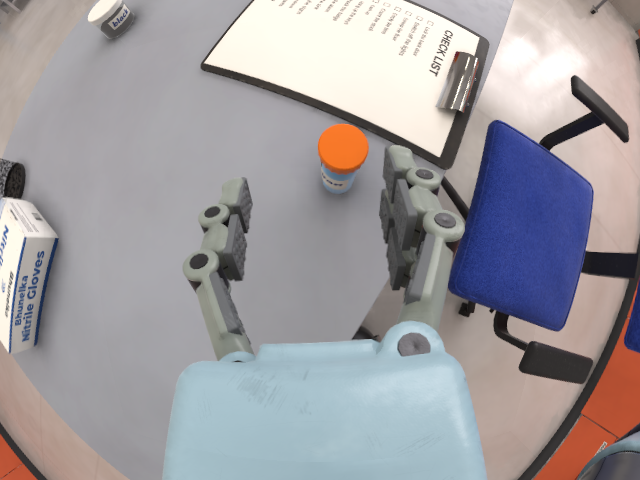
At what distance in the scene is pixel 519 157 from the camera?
1.854ft

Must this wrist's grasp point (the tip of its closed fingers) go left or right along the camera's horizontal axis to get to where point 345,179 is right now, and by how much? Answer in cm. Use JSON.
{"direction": "right", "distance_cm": 2.2}

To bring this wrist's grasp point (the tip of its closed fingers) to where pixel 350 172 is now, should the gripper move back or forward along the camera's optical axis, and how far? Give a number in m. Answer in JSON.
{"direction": "forward", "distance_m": 0.045}

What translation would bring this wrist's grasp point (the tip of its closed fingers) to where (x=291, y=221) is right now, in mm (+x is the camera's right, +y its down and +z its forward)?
(-26, 6, 132)

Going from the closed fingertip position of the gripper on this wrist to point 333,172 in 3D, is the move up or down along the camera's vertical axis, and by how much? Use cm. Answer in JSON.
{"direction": "up", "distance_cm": 2.2}

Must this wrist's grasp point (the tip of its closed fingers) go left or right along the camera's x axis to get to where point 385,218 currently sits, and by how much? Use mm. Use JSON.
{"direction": "right", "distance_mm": 35}

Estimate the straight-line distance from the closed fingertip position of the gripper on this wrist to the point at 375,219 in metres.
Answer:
0.14

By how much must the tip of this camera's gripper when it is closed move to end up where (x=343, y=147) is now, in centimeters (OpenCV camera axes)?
(1.8, -3.7, 3.5)

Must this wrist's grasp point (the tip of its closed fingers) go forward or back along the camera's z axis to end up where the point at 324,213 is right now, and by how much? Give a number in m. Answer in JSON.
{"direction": "forward", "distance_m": 0.132}

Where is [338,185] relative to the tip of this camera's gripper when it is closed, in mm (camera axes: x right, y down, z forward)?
(18, -21, 89)

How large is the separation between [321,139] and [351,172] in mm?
31

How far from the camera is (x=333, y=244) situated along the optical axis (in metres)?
0.28

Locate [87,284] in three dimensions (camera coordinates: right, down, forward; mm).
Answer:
(-306, 58, 280)

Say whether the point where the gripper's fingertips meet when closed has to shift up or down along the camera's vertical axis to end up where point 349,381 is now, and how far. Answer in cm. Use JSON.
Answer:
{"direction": "down", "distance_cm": 5.2}

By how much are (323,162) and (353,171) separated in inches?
0.84

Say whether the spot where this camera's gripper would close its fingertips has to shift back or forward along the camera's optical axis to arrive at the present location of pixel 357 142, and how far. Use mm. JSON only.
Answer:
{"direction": "forward", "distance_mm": 35}

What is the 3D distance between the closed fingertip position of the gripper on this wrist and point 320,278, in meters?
0.14

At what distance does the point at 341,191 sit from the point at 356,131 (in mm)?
89

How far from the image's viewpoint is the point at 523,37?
40.74 inches

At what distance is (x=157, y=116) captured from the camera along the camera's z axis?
0.28 metres
